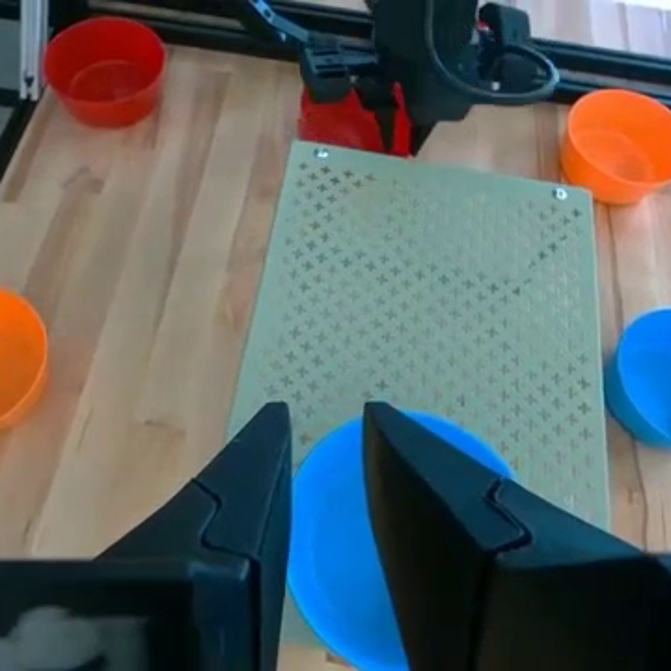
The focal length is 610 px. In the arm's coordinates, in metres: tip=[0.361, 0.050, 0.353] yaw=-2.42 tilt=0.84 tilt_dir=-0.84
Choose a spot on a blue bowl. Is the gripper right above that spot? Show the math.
Blue bowl: pixel (336, 575)
Where the gripper would land: (309, 564)
Error right in the image ≈ 0.012 m
Error up in the image ≈ -0.003 m
Image right, in the arm's axes = (cos(yaw), sin(yaw)) = (cos(-2.42), sin(-2.42)) = (-0.751, -0.661)
Image up, in the arm's axes = (-sin(yaw), cos(yaw)) = (0.661, -0.751)
Move = error right × image right + error up × image up = 0.012 × (-0.751, -0.661) + (-0.003) × (0.661, -0.751) = (-0.011, -0.006) m
New position = tip + move = (0.361, 0.050) + (-0.011, -0.006) = (0.350, 0.044) m
Distance to move = √((-0.011)² + (-0.006)²) = 0.013 m
Lined up (within 0.02 m)? 0.013 < 0.02, so yes
